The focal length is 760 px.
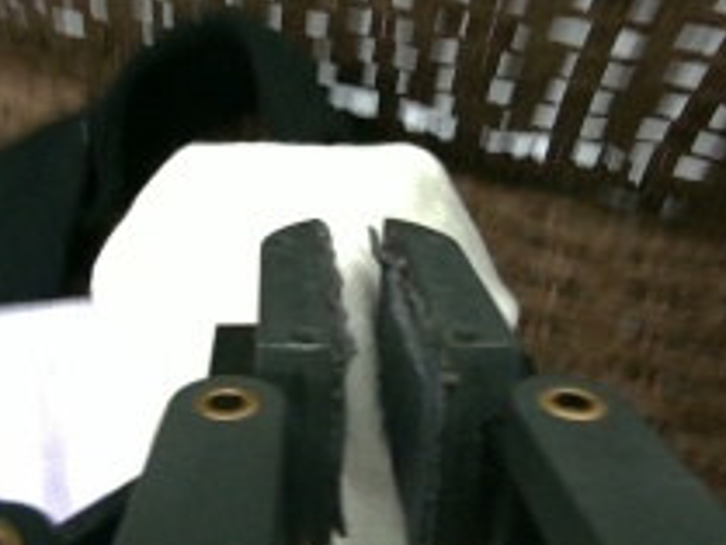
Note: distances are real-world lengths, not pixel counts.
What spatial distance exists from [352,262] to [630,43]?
0.108m

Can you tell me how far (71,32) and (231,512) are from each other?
0.763ft

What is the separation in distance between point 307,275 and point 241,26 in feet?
0.277

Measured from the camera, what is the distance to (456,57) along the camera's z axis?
20.0 cm

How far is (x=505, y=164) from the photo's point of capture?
0.222m

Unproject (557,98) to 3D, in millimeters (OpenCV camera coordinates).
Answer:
(51, -46, 203)

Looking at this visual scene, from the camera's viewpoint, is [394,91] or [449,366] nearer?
[449,366]

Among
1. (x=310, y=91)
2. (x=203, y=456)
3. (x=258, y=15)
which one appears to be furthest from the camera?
(x=258, y=15)

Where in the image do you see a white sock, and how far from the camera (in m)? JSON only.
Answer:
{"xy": [283, 220], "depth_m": 0.115}

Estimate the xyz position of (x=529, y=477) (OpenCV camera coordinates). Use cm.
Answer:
(1.4, 1.8, 6.8)

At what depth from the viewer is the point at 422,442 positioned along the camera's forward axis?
0.267 ft

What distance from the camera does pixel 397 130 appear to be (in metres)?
0.231

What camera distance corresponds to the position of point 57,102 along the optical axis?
23.6 cm

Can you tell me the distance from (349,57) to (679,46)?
8.5 centimetres

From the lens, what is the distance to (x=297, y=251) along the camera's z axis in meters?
0.099

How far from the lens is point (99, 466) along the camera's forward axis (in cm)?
12.5

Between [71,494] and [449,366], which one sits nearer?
[449,366]

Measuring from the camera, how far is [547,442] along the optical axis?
67mm
